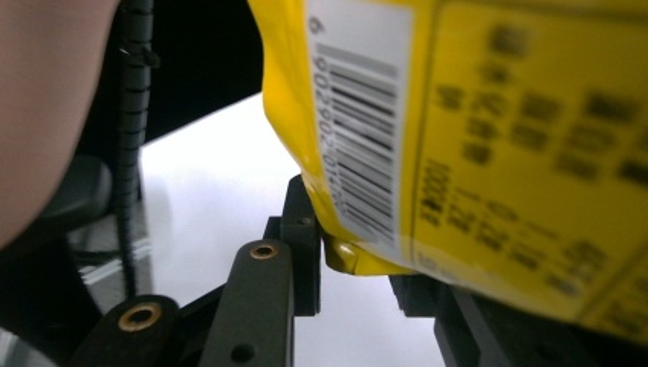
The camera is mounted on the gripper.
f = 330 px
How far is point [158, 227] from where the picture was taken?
approx. 301 mm
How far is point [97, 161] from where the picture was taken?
approx. 285 mm
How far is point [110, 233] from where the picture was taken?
approx. 1266 mm
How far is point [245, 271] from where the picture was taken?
approx. 67 mm
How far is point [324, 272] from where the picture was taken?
approx. 228 mm
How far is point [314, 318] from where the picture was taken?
approx. 207 mm
